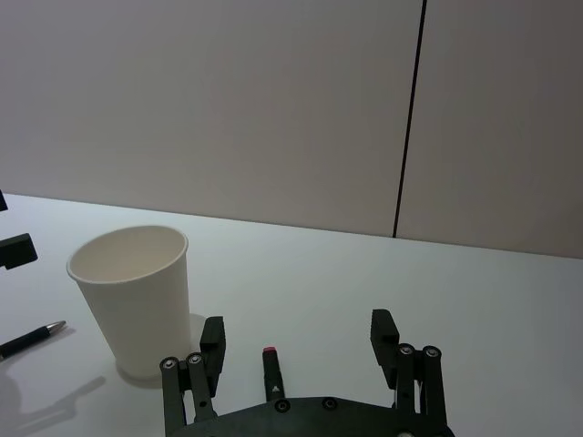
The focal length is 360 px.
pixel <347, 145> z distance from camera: 0.491 m
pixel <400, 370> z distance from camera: 0.132 m
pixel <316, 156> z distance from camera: 0.511 m
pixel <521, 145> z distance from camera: 0.429 m
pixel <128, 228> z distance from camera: 0.326 m
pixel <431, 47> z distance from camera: 0.412 m
